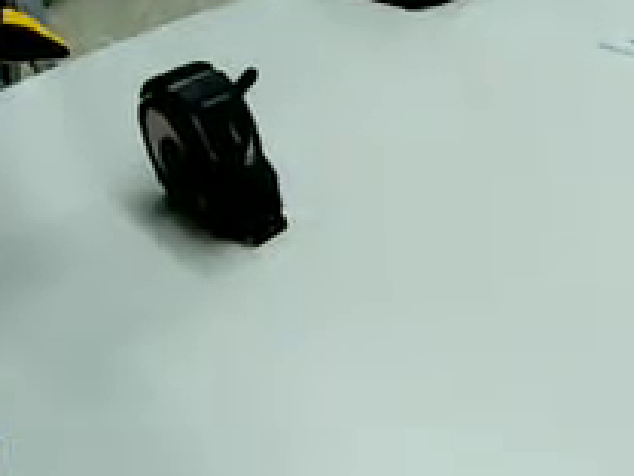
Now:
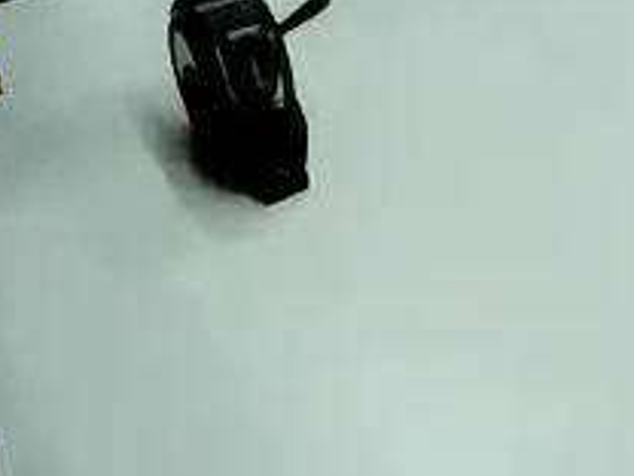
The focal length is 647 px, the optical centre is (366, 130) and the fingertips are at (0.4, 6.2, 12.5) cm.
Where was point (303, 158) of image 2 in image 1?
[279, 203]
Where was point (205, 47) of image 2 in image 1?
[183, 118]
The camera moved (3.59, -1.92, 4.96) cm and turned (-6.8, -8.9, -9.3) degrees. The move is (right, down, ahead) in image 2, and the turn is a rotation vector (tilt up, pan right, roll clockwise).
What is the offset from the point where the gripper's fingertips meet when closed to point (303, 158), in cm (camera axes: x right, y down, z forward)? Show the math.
Match in image 1: (279, 203)
Lens distortion: small
With the camera's turn undone = (279, 203) rotated by (6.8, 8.9, 9.3) degrees = (376, 119)
Parallax in x = 376 − 303 = 73 px
Pixels from centre = 376 − 366 = 10 px
Depth = (focal length × move right − pixels from centre × move ahead) ÷ parallax = (647 × 3.59 − 10 × 4.96) ÷ 73 = (2322.73 − 49.6) ÷ 73 = 2273.13 ÷ 73 = 31.1 cm
Right of the camera = (x − centre x) × depth ÷ focal length = (303 − 366) × 31.1 ÷ 647 = -3.0 cm
Down from the camera = (y − centre y) × depth ÷ focal length = (158 − 130) × 31.1 ÷ 647 = 1.3 cm
Offset = (right, down, depth) − fingertips = (-3.0, 1.3, 31.1) − (0.4, 6.2, 12.5) = (-3.4, -4.9, 18.6) cm
Is that point where the fingertips would close? no
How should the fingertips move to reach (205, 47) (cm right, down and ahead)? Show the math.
Match in image 1: (183, 118)
Lens distortion: small
With the camera's turn undone = (183, 118) rotated by (6.8, 8.9, 9.3) degrees = (296, 21)
Parallax in x = 296 − 205 = 91 px
Pixels from centre = 296 − 366 = -70 px
Depth = (focal length × move right − pixels from centre × move ahead) ÷ parallax = (647 × 3.59 − (-70) × 4.96) ÷ 91 = (2322.73 − (-347.2)) ÷ 91 = 2669.93 ÷ 91 = 29.3 cm
Right of the camera ≈ -7.5 cm
Down from the camera ≈ -3.9 cm
Offset = (right, down, depth) − fingertips = (-7.5, -3.9, 29.3) − (0.4, 6.2, 12.5) = (-7.9, -10.1, 16.8) cm
Is that point where the fingertips would close? no
